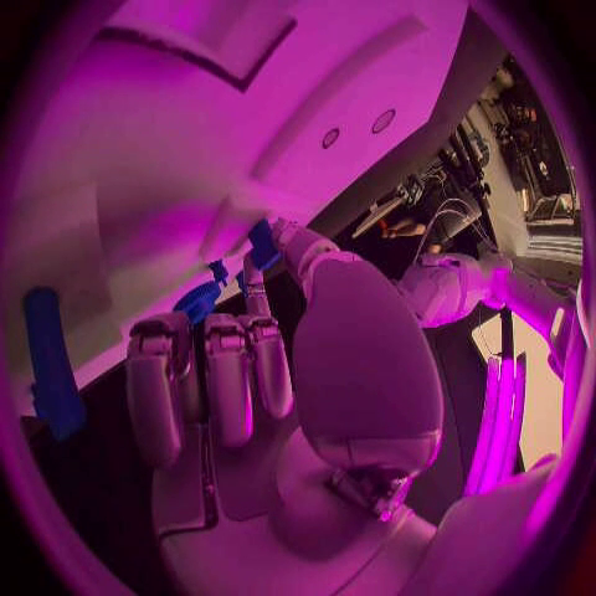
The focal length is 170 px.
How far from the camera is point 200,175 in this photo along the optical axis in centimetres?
6.0

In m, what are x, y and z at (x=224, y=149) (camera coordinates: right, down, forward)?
(-0.030, -0.051, 0.057)

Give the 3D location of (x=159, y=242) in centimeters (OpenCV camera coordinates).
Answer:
(-7.4, -2.4, 7.3)

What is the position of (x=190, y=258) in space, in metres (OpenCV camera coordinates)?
(-0.078, -0.024, 0.111)

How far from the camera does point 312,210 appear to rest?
0.617 feet

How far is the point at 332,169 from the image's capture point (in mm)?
121

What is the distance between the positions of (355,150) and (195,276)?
6.57 inches

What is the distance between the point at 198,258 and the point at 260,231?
5.3 cm

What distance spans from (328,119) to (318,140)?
1.3cm

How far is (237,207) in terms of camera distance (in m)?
0.09

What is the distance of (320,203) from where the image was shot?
0.18 metres

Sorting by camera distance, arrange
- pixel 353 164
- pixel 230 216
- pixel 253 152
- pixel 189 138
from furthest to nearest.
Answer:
pixel 353 164, pixel 230 216, pixel 253 152, pixel 189 138

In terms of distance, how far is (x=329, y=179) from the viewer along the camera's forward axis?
13.7 centimetres

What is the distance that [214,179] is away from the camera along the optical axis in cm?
6.8

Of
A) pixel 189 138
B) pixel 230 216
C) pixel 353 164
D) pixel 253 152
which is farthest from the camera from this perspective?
pixel 353 164

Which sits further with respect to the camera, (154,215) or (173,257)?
(173,257)

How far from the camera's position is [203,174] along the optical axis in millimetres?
61

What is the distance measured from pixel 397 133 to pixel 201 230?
0.19 meters

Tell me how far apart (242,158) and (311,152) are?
0.04 meters

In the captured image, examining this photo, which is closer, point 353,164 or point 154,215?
point 154,215

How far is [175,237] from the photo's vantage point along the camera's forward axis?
0.08 meters

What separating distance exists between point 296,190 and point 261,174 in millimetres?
45

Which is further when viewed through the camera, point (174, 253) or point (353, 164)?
point (353, 164)
